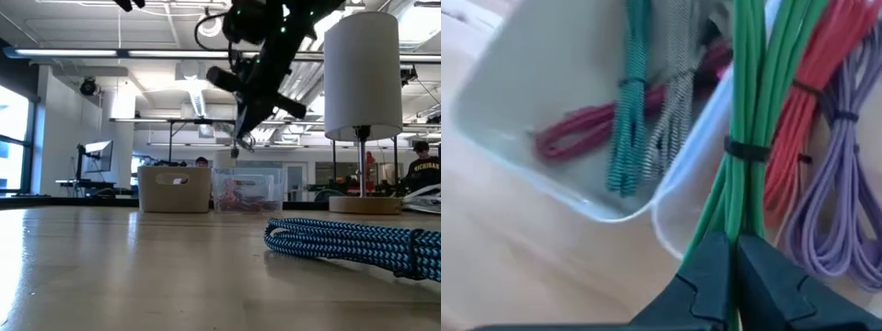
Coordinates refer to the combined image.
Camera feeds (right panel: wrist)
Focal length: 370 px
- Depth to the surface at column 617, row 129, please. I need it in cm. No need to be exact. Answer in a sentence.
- The surface at column 617, row 129 has a depth from the camera of 26 centimeters.
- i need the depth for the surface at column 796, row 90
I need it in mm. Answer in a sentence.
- Looking through the camera, the surface at column 796, row 90 is about 214 millimeters away.
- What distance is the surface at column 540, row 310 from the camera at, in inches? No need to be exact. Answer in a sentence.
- The z-distance from the camera to the surface at column 540, row 310 is 10 inches.
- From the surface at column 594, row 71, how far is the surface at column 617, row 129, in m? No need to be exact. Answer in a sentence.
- The distance separating the surface at column 594, row 71 and the surface at column 617, row 129 is roughly 0.07 meters.
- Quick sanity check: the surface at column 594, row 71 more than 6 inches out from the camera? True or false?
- True.
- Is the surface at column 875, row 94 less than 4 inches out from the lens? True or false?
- False.
